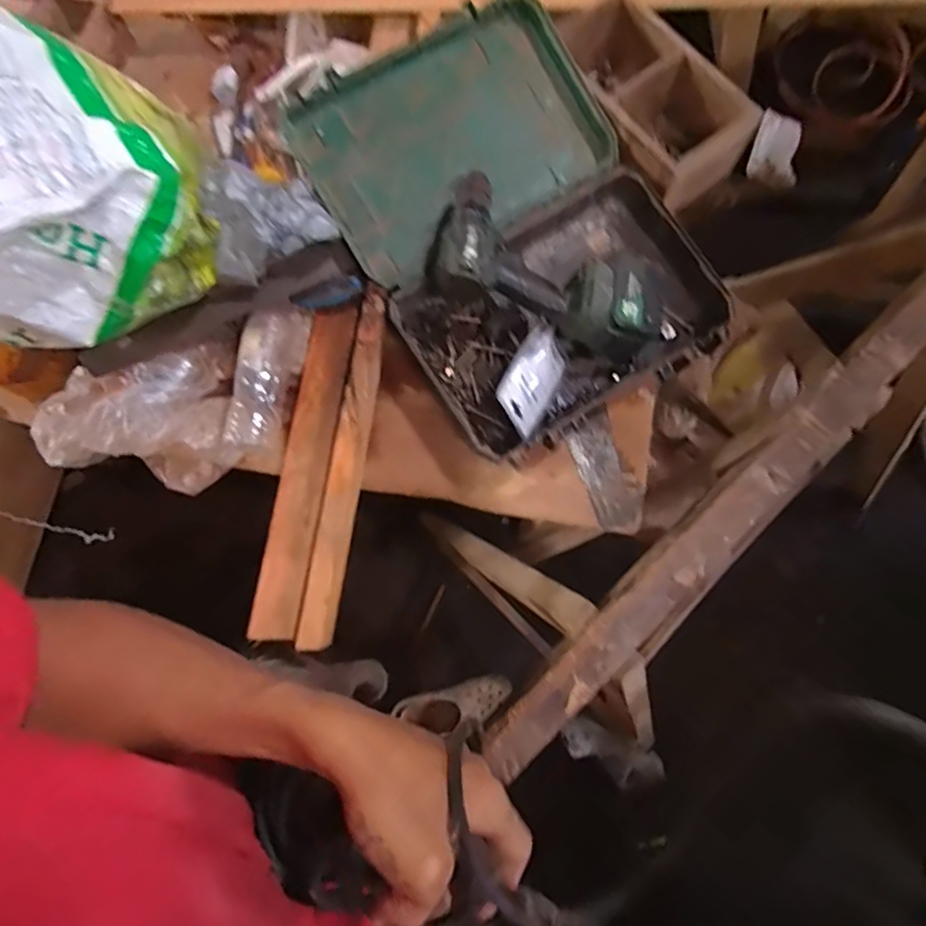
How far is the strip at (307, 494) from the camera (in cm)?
68.1
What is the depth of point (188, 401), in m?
0.664
